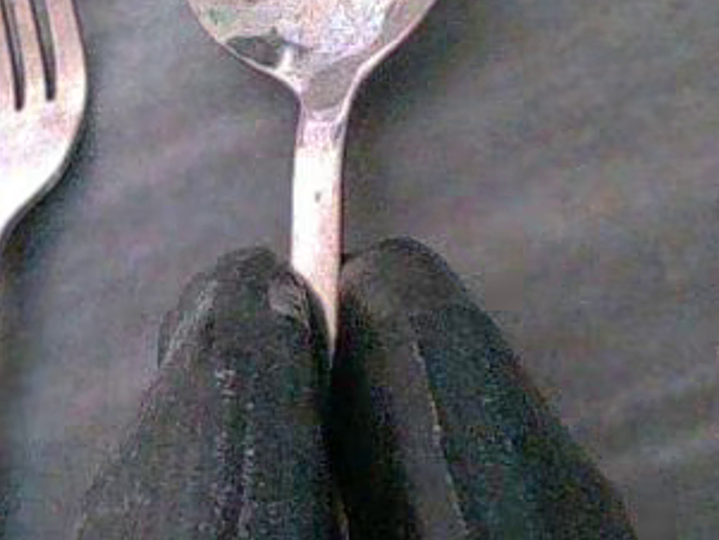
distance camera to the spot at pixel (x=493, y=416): 7.4 cm
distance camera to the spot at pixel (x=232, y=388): 7.1 cm
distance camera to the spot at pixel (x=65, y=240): 11.3 cm
